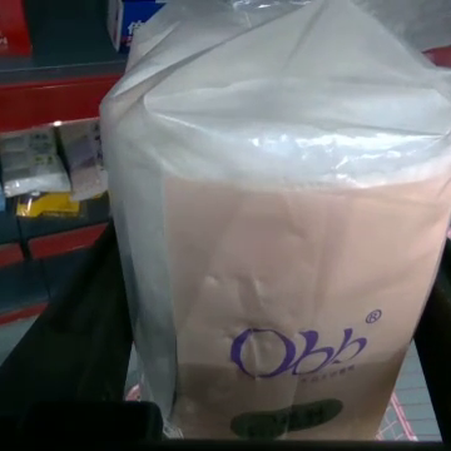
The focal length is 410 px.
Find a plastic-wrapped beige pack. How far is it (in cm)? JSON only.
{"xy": [292, 133], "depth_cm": 6.6}
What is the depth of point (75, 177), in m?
0.68
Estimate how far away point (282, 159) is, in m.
0.07
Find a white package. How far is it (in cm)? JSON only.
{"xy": [33, 169], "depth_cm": 66.2}
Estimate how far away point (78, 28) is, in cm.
33.0
